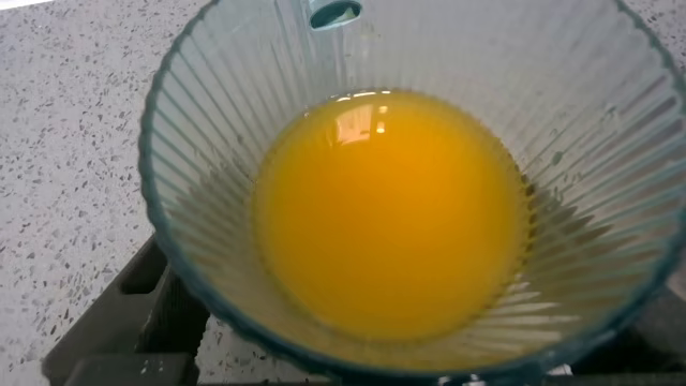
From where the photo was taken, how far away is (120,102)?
0.661ft

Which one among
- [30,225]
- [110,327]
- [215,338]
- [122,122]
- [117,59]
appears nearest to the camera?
[110,327]

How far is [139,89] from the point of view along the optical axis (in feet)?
0.67

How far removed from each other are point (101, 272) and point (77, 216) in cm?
3.6

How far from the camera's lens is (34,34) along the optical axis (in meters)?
0.23

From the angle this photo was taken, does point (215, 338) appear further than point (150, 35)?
No

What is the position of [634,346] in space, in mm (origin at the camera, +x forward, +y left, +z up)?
(69, -60, -31)

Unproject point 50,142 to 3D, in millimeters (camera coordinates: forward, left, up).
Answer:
(193, 161, 28)

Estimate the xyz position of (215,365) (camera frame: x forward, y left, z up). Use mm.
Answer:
(138, 48, -69)

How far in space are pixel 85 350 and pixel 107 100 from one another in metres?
0.18

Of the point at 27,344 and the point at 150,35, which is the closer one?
the point at 27,344

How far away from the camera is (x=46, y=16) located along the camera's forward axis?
240mm

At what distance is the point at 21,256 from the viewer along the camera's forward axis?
164 mm

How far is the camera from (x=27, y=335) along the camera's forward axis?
0.15 meters

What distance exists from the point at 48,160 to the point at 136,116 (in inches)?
2.03

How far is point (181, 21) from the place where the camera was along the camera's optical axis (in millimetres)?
227

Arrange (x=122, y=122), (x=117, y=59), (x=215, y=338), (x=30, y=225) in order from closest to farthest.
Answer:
(x=215, y=338)
(x=30, y=225)
(x=122, y=122)
(x=117, y=59)

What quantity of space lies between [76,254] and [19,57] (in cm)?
15.7

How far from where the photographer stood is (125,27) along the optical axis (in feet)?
0.75

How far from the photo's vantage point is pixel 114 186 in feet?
0.58

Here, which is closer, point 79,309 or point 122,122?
point 79,309

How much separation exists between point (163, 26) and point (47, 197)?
127 mm

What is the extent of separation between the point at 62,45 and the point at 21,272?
0.15 meters
